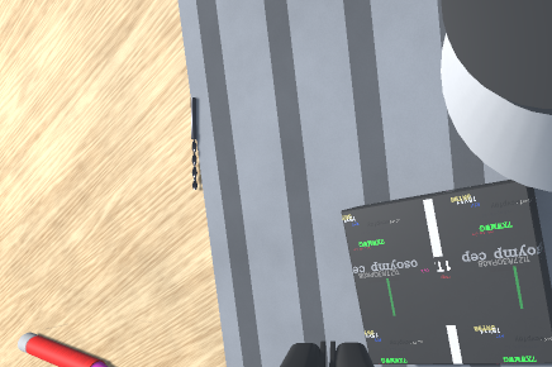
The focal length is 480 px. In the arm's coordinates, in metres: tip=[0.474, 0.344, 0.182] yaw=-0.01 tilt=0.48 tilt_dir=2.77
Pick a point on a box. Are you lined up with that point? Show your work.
Box: at (455, 277)
Where the gripper would land: (471, 240)
Offset right in the picture ≈ -0.008 m
Offset up in the picture ≈ -0.018 m
Picture right, in the arm's axes = (cos(yaw), sin(yaw)) = (cos(-0.01), sin(-0.01)) = (1.000, -0.010)
Picture up, in the arm's axes = (-sin(yaw), cos(yaw)) = (0.010, 1.000)
Move = offset right * picture right + offset up * picture up = -0.008 * (1.000, -0.010) + (-0.018) * (0.010, 1.000) = (-0.008, -0.018) m
New position = tip + move = (0.474, 0.344) + (-0.008, -0.018) = (0.466, 0.326) m
Distance to move = sqrt((-0.008)^2 + (-0.018)^2) = 0.01970 m
Lined up (within 0.02 m)? 0.01970 < 0.02, so yes
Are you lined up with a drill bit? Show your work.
Drill bit: at (194, 143)
Where the gripper would land: (471, 240)
Offset right in the picture ≈ -0.184 m
Offset up in the picture ≈ 0.047 m
Picture right, in the arm's axes = (cos(yaw), sin(yaw)) = (cos(-0.01), sin(-0.01)) = (1.000, -0.010)
Picture up, in the arm's axes = (-sin(yaw), cos(yaw)) = (0.010, 1.000)
Move = offset right * picture right + offset up * picture up = -0.184 * (1.000, -0.010) + 0.047 * (0.010, 1.000) = (-0.184, 0.049) m
New position = tip + move = (0.474, 0.344) + (-0.184, 0.049) = (0.290, 0.393) m
Distance to move = sqrt((-0.184)^2 + 0.049^2) = 0.190 m
Lined up (within 0.02 m)? 0.190 >= 0.02, so no
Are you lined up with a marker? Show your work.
Marker: at (67, 358)
Where the gripper would land: (471, 240)
Offset right in the picture ≈ -0.320 m
Offset up in the picture ≈ -0.121 m
Picture right, in the arm's axes = (cos(yaw), sin(yaw)) = (cos(-0.01), sin(-0.01)) = (1.000, -0.010)
Picture up, in the arm's axes = (-sin(yaw), cos(yaw)) = (0.010, 1.000)
Move = offset right * picture right + offset up * picture up = -0.320 * (1.000, -0.010) + (-0.121) * (0.010, 1.000) = (-0.321, -0.118) m
New position = tip + move = (0.474, 0.344) + (-0.321, -0.118) = (0.153, 0.226) m
Distance to move = sqrt((-0.321)^2 + (-0.118)^2) = 0.342 m
Lined up (within 0.02 m)? 0.342 >= 0.02, so no
